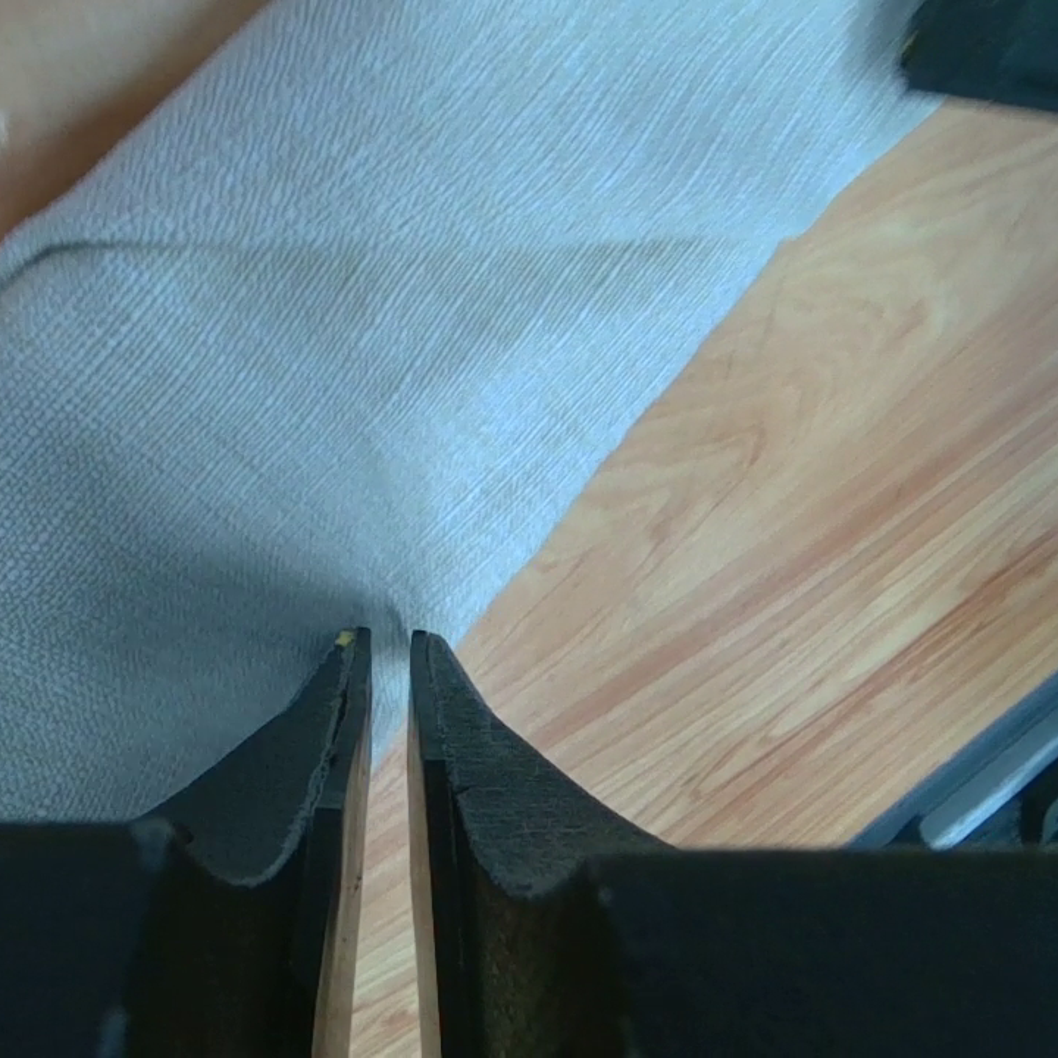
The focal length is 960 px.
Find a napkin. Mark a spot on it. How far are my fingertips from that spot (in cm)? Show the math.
Where the fingertips would meet: pixel (389, 660), depth: about 14.9 cm
Napkin: pixel (322, 375), depth: about 13.2 cm
Ahead = object depth - fingertip depth = 13.2 - 14.9 = -1.7 cm
Right of the fingertips: about -0.9 cm
Down from the fingertips: about -4.1 cm
Total distance = sqrt(ahead^2 + right^2 + down^2) = sqrt((-1.7)^2 + (-0.9)^2 + (-4.1)^2) = 4.5 cm
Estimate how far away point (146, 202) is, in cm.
11.5
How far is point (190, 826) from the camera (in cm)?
7.6
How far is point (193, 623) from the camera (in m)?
0.141
